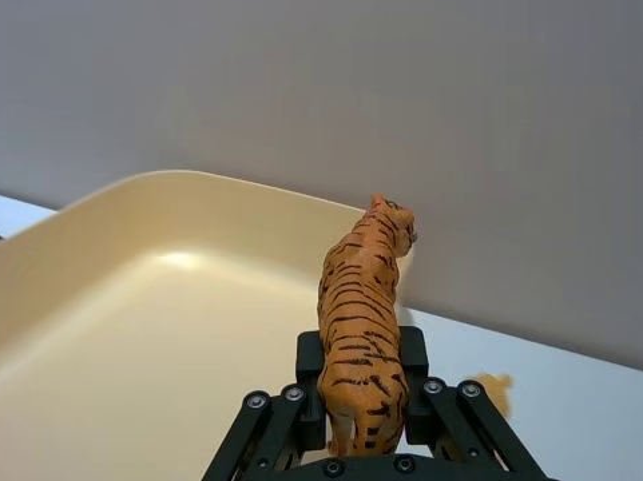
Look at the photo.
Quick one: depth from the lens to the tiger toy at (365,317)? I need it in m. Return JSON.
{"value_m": 0.156}
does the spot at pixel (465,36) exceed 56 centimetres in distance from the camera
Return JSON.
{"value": false}
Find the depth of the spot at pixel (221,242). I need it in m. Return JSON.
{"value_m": 0.449}
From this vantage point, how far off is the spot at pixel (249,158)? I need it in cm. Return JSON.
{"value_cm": 41.8}
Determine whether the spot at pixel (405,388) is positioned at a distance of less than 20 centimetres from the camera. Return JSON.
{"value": true}
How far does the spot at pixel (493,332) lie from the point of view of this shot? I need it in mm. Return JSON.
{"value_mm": 393}
